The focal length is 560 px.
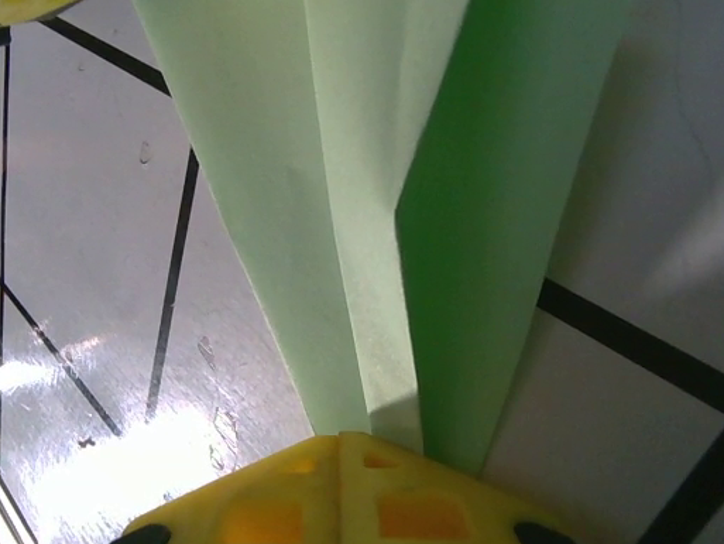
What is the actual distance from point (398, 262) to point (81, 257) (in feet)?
0.366

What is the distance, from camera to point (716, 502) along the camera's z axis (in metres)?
0.065

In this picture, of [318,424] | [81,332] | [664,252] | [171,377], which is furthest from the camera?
[81,332]

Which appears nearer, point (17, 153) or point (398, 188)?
point (398, 188)

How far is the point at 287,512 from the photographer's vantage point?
7.2cm

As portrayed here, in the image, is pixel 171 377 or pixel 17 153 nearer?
pixel 171 377

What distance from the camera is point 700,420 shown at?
0.065 metres

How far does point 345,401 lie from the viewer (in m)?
0.098

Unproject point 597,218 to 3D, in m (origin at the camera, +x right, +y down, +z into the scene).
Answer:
(0.028, -0.006, 0.068)

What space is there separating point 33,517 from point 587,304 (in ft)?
0.794

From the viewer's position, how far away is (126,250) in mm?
138

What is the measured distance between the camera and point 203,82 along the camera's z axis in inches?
4.18

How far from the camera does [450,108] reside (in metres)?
0.074

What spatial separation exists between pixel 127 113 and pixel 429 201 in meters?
0.085

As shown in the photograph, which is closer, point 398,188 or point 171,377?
point 398,188

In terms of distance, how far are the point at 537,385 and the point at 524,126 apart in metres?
0.034

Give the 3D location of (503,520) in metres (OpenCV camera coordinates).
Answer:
(0.016, 0.029, 0.066)

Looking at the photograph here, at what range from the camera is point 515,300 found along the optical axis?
0.245ft

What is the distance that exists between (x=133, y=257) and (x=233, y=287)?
39mm

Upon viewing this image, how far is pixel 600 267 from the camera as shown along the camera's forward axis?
6.8cm

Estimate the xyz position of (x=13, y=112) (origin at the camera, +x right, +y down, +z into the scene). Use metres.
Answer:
(-0.111, -0.051, 0.168)

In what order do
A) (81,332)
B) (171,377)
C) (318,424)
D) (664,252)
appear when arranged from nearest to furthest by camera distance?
(664,252) < (318,424) < (171,377) < (81,332)

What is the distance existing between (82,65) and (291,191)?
81 millimetres
